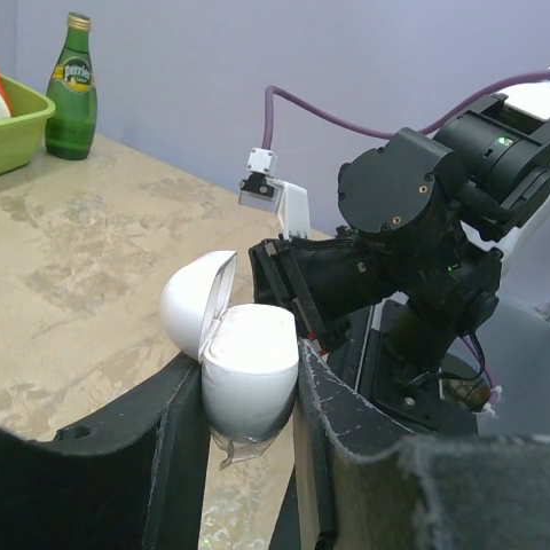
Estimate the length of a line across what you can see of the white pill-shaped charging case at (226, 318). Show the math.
Physical span ≈ 4.7 cm
Edge pixels: (198, 259), (280, 428)
Span in the image = √((280 - 198)² + (428 - 259)²) = 188 px
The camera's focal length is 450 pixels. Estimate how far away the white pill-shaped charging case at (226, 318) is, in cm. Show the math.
Depth = focal length × physical span / span in the image = 450 × 4.7 / 188 = 11.2 cm
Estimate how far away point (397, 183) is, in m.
0.25
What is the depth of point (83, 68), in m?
0.59
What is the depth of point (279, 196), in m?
0.36
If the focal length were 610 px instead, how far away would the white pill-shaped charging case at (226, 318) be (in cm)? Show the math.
Depth = focal length × physical span / span in the image = 610 × 4.7 / 188 = 15.2 cm
